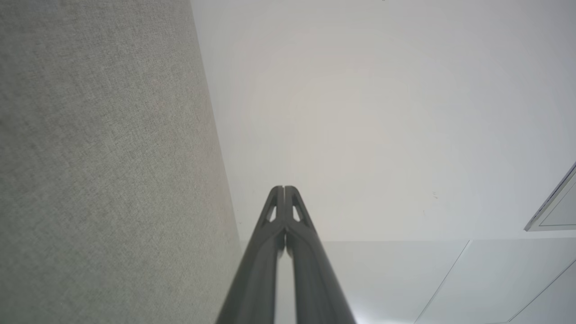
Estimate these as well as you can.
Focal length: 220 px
point-to-point distance the spot at [137, 38]–the spot at [125, 223] (cm): 16
the spot at [171, 141] distance from viewpoint (cm): 25
the spot at [122, 294]–the spot at [111, 153] distance (cm): 12
the spot at [132, 276] depth (cm): 19
the spot at [137, 38] depth (from camera) (cm): 20
